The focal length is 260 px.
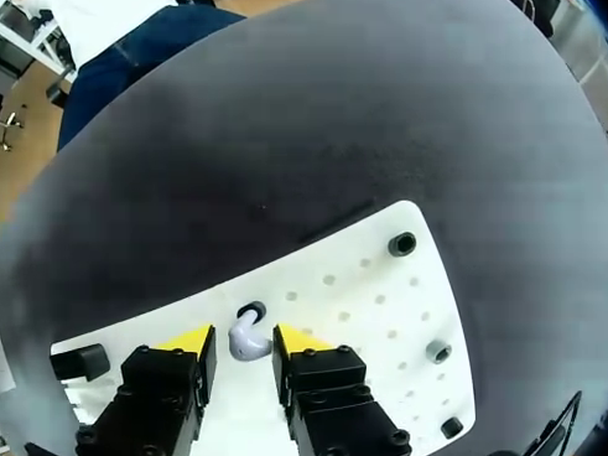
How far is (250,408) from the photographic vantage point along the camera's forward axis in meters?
0.119

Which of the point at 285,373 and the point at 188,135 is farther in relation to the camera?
the point at 188,135

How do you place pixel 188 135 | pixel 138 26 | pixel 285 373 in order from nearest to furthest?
pixel 285 373 < pixel 188 135 < pixel 138 26

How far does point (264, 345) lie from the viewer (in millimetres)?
99

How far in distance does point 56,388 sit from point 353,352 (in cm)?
27.9

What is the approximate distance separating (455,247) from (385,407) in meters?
0.096

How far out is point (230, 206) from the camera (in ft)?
0.474

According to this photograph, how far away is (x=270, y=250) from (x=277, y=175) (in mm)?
42

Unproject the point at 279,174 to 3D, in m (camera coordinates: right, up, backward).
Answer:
(-0.013, 0.030, -0.145)

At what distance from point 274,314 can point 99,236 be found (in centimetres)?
13.9

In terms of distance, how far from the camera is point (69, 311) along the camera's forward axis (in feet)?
0.462

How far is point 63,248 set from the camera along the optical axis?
0.150m

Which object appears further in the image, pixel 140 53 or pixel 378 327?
pixel 140 53

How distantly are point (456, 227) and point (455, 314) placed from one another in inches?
1.89

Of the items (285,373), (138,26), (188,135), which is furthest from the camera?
(138,26)

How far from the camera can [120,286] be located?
141 mm

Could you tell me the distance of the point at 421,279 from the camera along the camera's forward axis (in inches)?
4.94

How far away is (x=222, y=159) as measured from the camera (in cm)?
14.9

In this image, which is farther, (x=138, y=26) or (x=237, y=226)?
(x=138, y=26)

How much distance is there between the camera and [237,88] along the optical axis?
0.157 meters

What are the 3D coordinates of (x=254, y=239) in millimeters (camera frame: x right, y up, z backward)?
(-27, -6, -141)

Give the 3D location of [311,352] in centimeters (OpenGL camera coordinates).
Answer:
(0.5, -4.9, -9.5)

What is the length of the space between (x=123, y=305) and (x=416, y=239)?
0.184 metres
